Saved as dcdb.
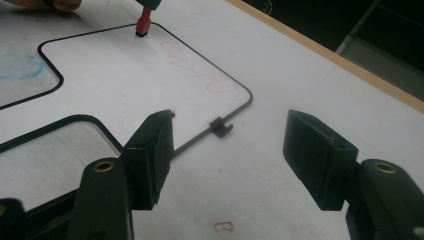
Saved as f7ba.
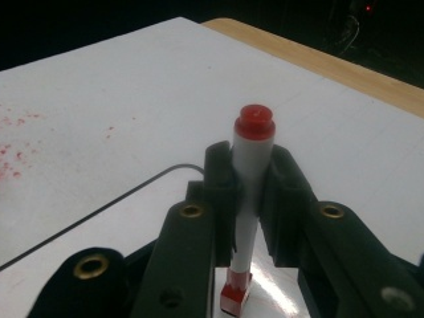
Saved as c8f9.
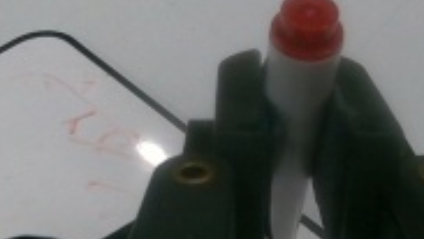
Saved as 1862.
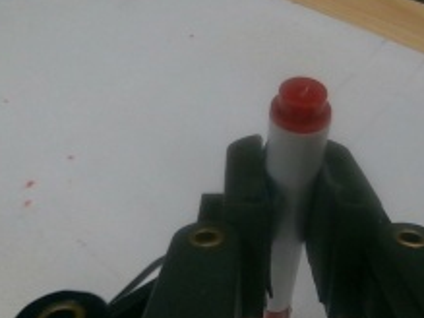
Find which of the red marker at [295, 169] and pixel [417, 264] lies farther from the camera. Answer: the red marker at [295, 169]
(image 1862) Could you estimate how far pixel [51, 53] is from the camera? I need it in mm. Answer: 294 mm
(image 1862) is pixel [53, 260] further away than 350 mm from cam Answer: no
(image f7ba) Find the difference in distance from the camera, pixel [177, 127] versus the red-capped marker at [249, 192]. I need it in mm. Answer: 177 mm
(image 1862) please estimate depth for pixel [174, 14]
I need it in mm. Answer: 319 mm
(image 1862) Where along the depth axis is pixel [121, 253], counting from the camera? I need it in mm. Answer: 191 mm
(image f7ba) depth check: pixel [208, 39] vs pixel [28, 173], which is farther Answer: pixel [208, 39]
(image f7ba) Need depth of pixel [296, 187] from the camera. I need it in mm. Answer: 76 mm
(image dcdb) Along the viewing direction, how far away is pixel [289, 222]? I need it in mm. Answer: 170 mm
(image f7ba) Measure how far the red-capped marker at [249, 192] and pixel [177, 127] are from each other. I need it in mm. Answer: 187 mm
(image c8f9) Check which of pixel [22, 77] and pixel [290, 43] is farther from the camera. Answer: pixel [22, 77]
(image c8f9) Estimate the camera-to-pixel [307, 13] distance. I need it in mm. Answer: 79 mm
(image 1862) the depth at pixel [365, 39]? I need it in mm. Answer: 288 mm
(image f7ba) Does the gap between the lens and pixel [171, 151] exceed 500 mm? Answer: no
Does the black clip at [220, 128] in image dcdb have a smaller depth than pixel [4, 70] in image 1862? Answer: yes
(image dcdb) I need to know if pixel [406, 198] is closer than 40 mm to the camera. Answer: no
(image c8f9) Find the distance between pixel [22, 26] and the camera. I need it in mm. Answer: 248 mm
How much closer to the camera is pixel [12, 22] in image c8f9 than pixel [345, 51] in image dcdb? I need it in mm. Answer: 1230 mm
